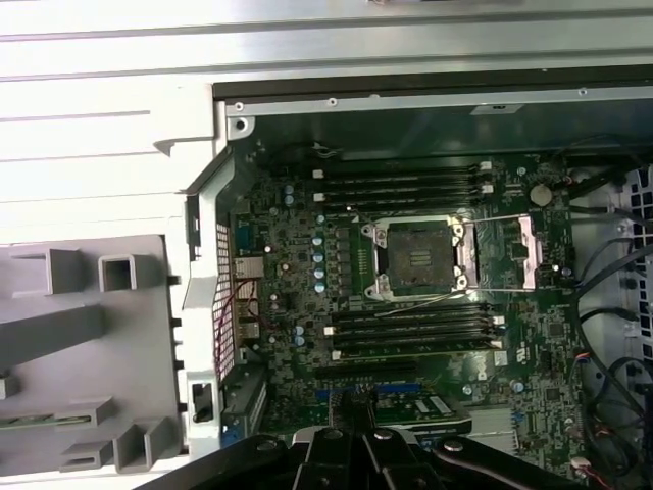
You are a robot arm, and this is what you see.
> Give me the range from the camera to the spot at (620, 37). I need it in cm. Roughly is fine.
39 centimeters.
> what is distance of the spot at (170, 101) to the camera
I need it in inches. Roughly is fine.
8 inches.
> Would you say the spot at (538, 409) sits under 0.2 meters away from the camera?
No.
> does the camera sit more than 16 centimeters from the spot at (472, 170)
Yes.
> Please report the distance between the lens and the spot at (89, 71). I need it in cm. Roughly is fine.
38 centimeters.
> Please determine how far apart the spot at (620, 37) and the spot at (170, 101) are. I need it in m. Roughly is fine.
0.43 meters.
